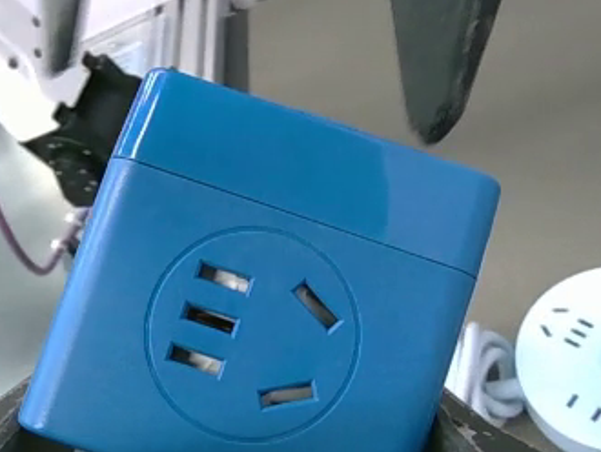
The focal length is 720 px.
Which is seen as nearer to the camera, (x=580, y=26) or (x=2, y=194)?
(x=580, y=26)

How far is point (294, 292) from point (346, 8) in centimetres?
59.0

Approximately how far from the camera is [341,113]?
0.583 meters

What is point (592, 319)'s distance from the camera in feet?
1.210

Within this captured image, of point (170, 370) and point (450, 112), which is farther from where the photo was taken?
point (450, 112)

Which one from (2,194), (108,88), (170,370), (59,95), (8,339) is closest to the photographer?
(170,370)

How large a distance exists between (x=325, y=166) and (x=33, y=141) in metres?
0.423

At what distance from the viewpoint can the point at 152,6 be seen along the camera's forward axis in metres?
0.812

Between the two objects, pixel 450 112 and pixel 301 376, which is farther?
pixel 450 112

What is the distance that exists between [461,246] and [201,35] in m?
0.669

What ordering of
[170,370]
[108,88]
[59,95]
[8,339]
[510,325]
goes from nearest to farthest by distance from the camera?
1. [170,370]
2. [510,325]
3. [59,95]
4. [108,88]
5. [8,339]

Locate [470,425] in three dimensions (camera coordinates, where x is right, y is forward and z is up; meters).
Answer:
(0.026, 0.108, -0.030)

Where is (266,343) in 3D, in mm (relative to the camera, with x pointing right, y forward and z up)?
(-5, 101, -17)

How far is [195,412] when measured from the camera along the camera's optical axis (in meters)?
0.098

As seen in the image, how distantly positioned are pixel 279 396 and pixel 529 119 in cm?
43.8

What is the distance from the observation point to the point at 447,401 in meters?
0.119

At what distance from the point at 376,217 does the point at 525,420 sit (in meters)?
0.317

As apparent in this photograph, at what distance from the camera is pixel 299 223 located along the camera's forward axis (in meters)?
0.105

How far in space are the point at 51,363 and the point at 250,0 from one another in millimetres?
763

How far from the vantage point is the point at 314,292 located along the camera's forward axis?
0.104m

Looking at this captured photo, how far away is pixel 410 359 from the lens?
103mm

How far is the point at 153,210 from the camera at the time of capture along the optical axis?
0.338ft

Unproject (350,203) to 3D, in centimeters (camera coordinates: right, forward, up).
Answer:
(0.7, 10.6, 0.3)
